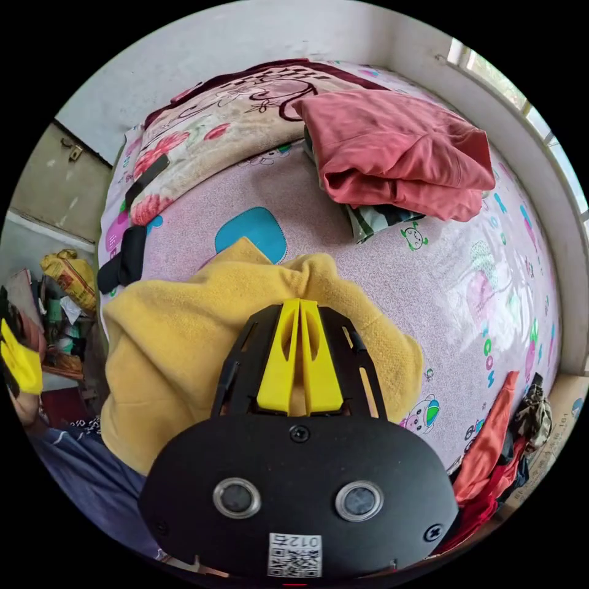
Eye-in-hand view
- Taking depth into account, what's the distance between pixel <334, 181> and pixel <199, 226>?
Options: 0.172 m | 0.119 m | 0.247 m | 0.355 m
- 0.355 m
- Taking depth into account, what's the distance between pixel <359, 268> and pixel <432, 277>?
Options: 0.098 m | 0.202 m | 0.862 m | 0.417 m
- 0.202 m
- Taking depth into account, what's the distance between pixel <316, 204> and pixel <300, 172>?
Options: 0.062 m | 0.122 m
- 0.122 m
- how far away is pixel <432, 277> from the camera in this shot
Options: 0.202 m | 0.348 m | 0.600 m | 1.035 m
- 0.348 m
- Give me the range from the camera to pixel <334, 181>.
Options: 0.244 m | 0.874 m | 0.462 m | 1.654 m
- 0.244 m
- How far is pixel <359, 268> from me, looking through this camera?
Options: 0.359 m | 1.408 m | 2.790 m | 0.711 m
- 0.359 m
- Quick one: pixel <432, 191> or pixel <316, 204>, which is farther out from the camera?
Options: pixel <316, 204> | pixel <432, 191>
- pixel <316, 204>
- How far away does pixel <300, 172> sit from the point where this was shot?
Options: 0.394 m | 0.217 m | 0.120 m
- 0.394 m
